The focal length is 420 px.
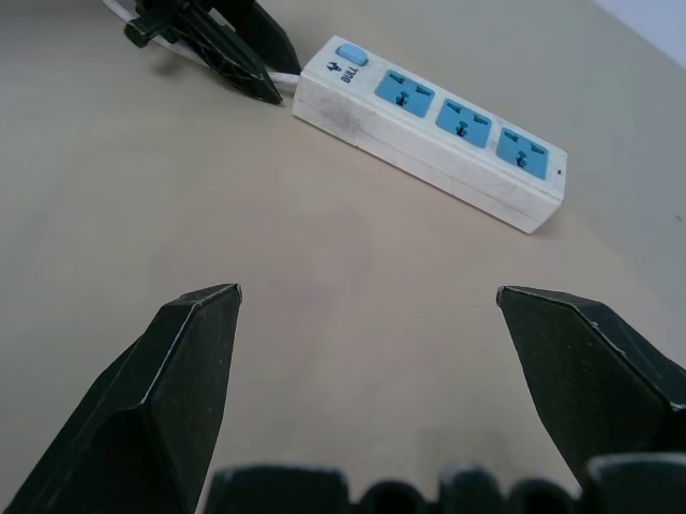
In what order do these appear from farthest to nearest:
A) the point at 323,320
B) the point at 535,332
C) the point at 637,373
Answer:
the point at 323,320 → the point at 535,332 → the point at 637,373

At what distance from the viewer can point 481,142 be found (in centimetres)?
25.4

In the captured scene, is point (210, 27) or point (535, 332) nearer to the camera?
point (535, 332)

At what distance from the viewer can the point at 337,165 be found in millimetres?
257

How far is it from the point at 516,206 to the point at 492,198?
0.58 inches

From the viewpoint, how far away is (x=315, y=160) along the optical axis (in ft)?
0.837

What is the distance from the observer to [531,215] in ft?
0.854

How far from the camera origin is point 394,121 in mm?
247

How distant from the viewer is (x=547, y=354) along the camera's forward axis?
82 mm

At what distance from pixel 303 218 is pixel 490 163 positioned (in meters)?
0.114

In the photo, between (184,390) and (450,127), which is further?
(450,127)

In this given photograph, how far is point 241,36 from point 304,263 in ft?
0.524

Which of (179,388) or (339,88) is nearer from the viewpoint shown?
(179,388)

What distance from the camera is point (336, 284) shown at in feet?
0.692

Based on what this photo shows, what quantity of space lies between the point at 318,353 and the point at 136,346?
0.123 meters

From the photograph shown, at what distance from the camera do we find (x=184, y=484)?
0.067 meters

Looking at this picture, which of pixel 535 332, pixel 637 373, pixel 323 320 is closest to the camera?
pixel 637 373

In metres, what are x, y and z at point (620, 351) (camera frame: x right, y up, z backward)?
(0.043, -0.015, -0.064)

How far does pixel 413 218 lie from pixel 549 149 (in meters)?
0.104

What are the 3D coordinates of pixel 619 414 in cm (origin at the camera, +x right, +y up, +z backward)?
(4.3, -2.4, -6.4)

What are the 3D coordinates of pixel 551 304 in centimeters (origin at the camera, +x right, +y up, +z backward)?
(4.1, -0.9, -8.0)

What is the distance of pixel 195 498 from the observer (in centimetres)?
7.1

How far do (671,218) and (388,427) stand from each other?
1.012 ft
